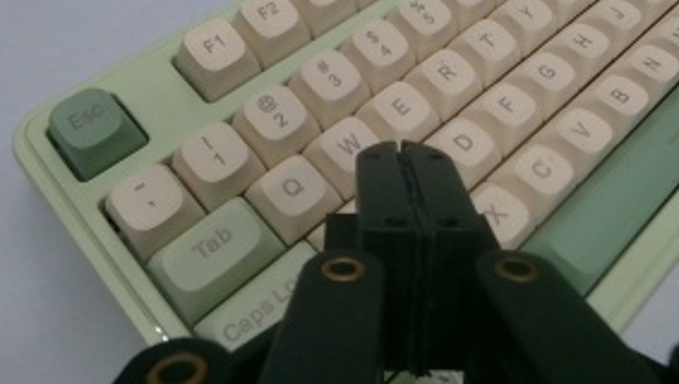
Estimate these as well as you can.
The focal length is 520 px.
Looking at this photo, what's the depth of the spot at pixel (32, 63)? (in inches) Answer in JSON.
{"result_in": 7.2}
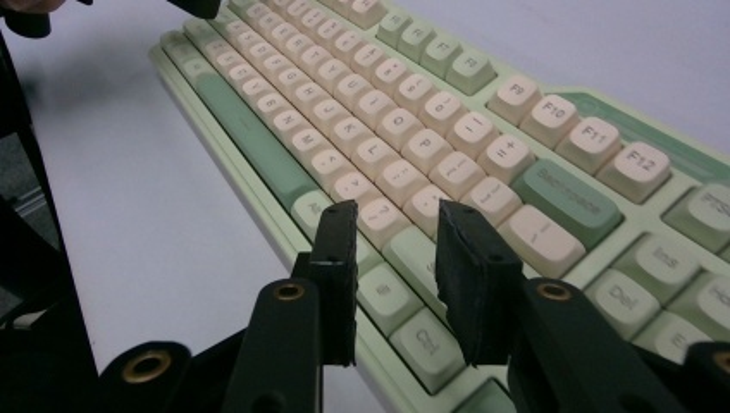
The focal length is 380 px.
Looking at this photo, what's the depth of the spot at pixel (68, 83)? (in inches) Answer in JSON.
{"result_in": 11.8}
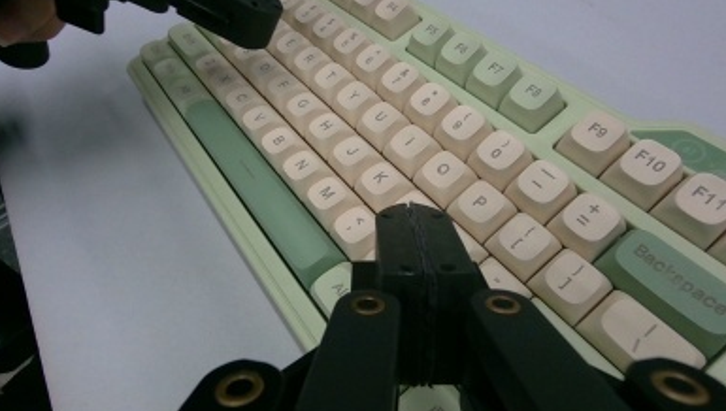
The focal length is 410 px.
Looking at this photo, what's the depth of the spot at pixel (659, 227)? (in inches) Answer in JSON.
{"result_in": 5.0}
